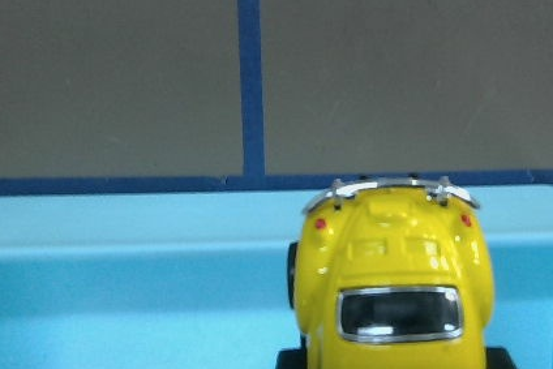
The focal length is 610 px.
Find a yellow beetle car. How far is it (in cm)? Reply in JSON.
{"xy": [391, 291], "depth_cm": 12.5}
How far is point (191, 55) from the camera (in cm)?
27.8
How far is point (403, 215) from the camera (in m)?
0.134
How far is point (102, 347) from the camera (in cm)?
30.2
